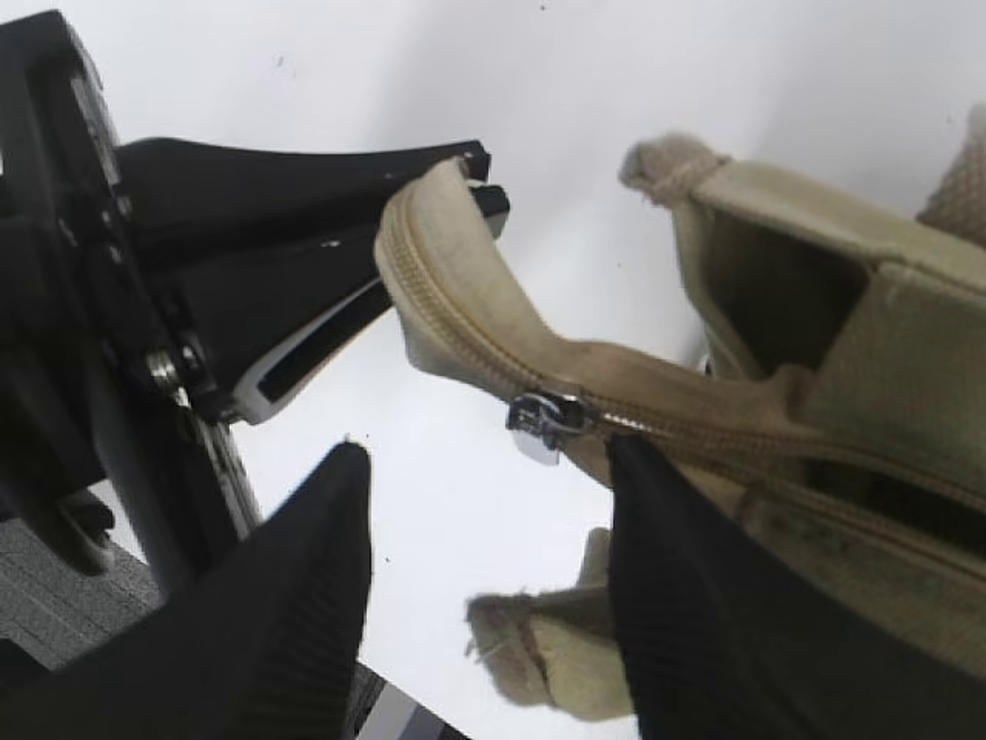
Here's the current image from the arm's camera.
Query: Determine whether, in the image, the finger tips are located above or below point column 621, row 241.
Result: below
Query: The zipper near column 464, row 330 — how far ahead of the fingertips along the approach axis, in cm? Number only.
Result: 1.1
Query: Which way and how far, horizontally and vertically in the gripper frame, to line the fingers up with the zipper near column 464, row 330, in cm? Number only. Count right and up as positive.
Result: -0.4, 2.5
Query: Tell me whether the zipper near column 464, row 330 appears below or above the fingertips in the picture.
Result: above
